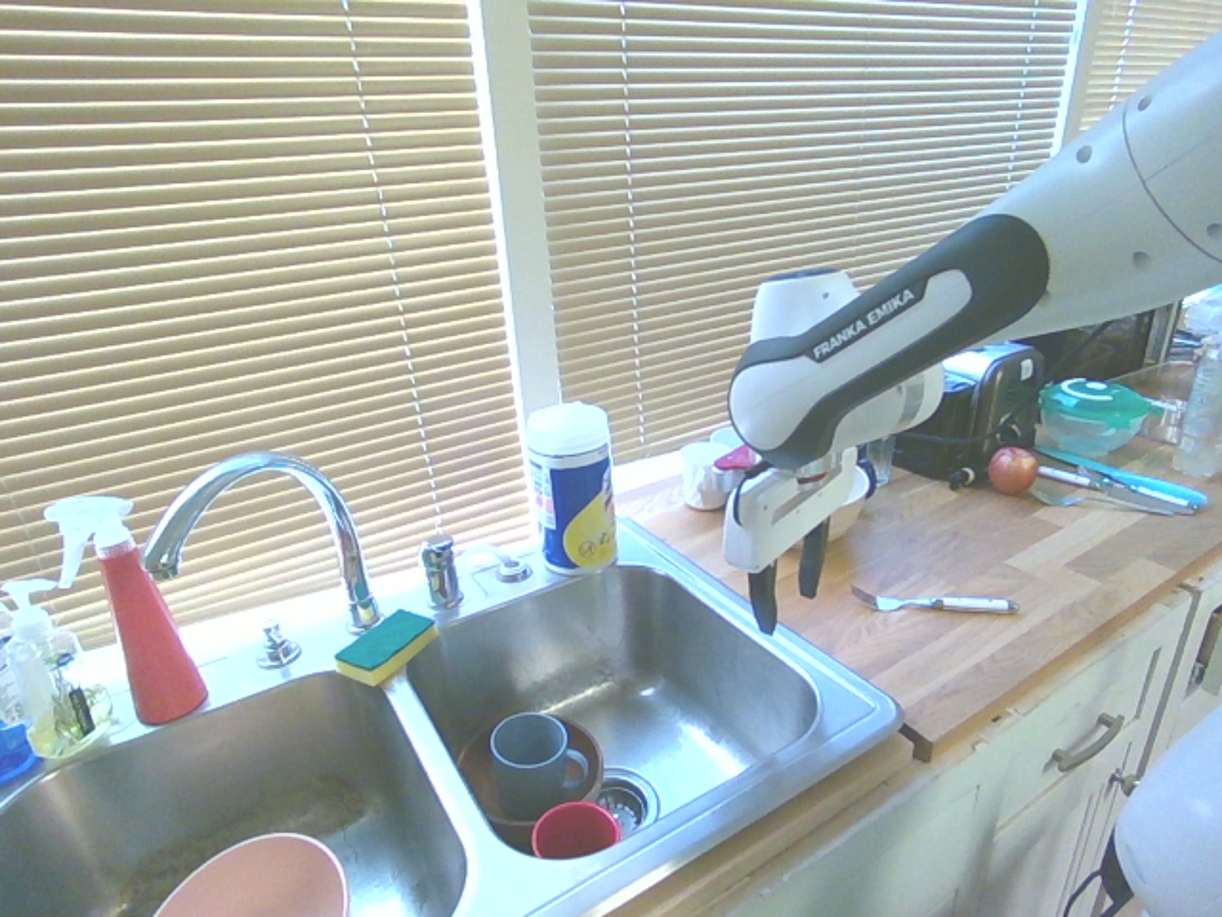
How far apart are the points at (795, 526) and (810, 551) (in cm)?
9.1
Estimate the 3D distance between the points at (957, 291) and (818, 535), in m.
0.398
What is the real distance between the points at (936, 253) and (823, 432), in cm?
14.5
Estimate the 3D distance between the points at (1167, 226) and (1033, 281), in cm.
6.1
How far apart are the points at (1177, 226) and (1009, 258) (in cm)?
7.3
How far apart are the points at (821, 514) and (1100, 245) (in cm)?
40.9
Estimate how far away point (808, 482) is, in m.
0.703
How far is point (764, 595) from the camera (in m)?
0.732
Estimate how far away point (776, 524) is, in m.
0.690
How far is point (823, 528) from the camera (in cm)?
78.8
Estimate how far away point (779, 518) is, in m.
0.693
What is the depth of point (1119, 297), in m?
0.401
